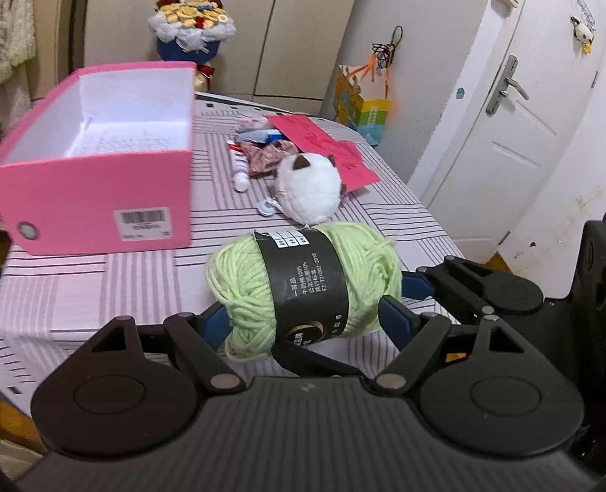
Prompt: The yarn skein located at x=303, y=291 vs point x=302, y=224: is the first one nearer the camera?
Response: Yes.

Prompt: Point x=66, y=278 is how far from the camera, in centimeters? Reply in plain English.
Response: From the viewpoint of this photo, point x=66, y=278 is 19.1 centimeters away.

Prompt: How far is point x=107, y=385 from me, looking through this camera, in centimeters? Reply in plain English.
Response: The z-distance from the camera to point x=107, y=385 is 4.8 centimeters.

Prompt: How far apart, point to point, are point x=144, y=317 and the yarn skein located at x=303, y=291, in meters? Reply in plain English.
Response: A string stretched from point x=144, y=317 to the yarn skein located at x=303, y=291 would measure 0.148 meters.

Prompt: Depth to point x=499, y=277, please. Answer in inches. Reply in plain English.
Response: The distance between the lens and point x=499, y=277 is 6.0 inches.

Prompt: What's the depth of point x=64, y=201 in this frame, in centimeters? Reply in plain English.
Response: The z-distance from the camera to point x=64, y=201 is 16.8 centimeters.

